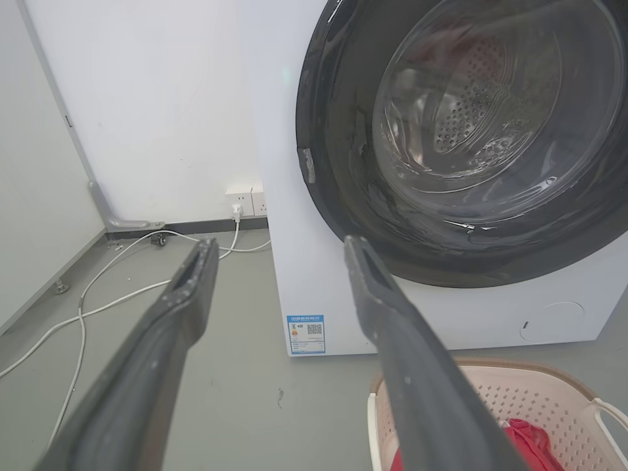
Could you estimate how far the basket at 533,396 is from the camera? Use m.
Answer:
0.504 m
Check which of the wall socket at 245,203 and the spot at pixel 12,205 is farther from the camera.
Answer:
The wall socket at 245,203
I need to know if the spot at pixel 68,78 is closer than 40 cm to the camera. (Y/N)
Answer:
N
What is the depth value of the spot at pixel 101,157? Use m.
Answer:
1.050 m
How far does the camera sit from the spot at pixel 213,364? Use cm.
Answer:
72.2 cm
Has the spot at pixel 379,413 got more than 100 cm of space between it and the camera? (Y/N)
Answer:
N
